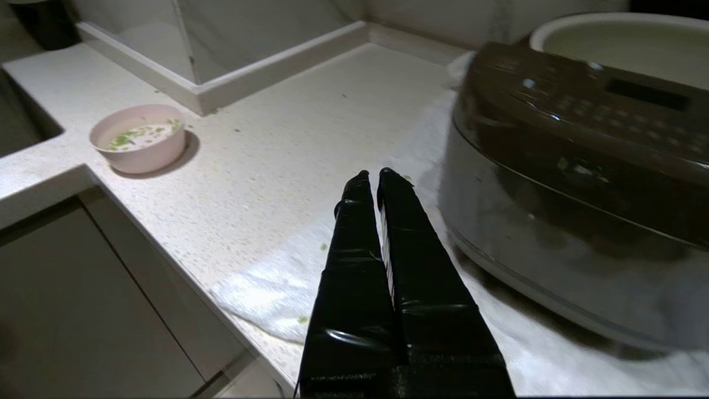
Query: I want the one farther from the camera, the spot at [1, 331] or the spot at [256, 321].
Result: Of the spot at [1, 331] and the spot at [256, 321], the one with the larger depth is the spot at [1, 331].
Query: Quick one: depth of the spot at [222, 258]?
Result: The distance from the camera to the spot at [222, 258] is 40.7 centimetres.
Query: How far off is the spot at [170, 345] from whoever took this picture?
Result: The spot at [170, 345] is at a depth of 86.0 centimetres.
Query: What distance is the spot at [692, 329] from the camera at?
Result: In this image, the depth of the spot at [692, 329] is roughly 26.8 centimetres.
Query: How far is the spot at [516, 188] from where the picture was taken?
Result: The distance between the lens and the spot at [516, 188] is 26.7 centimetres.
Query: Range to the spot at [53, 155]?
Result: The range from the camera to the spot at [53, 155] is 54.4 centimetres.
